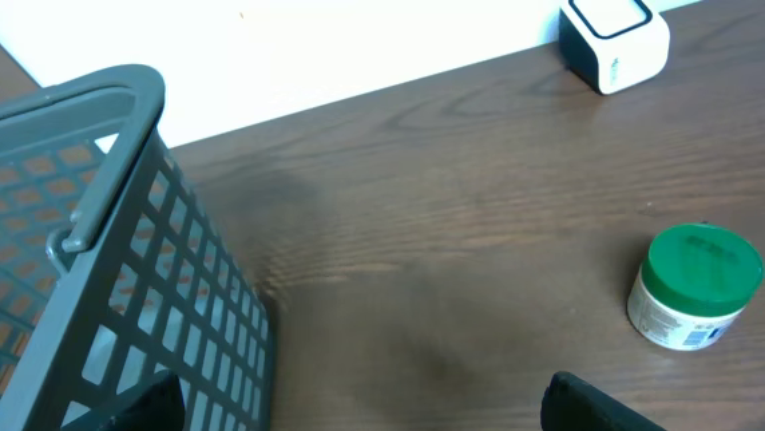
the green-lidded white jar located at (698, 279) sideways correction: right: 23.3 cm
the basket located at (54, 173) sideways correction: left: 24.7 cm
remaining stroke from the gripper tips to the basket located at (54, 173): 26.6 cm
fingers to the green-lidded white jar located at (698, 279) forward along the gripper's axis: 18.2 cm
